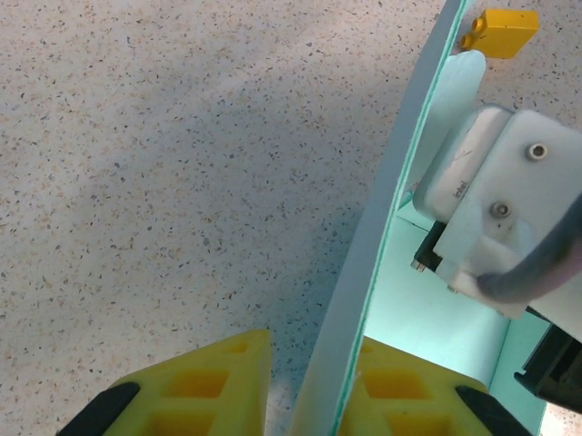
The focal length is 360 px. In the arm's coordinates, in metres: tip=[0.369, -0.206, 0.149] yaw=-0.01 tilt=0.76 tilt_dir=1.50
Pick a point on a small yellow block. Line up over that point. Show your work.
Small yellow block: pixel (500, 32)
Spot straight below the gripper: (284, 331)
Error right in the picture: about 0.153 m
Error up in the picture: about 0.207 m
Picture right, in the arm's axes = (cos(yaw), sin(yaw)) = (cos(-0.01), sin(-0.01)) = (1.000, -0.010)
Picture up, in the arm's axes = (-sin(yaw), cos(yaw)) = (0.010, 1.000)
Move = error right * picture right + error up * picture up = 0.153 * (1.000, -0.010) + 0.207 * (0.010, 1.000) = (0.155, 0.205) m
New position = tip + move = (0.369, -0.206) + (0.155, 0.205) = (0.524, -0.001) m
Distance to move = sqrt(0.155^2 + 0.205^2) = 0.257 m
Lined up before the move (within 0.02 m)? 0.257 >= 0.02, so no
